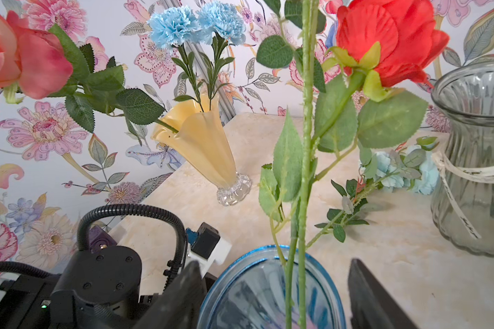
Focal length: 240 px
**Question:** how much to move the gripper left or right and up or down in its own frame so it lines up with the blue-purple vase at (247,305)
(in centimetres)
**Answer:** 2.1 cm left and 9.8 cm down

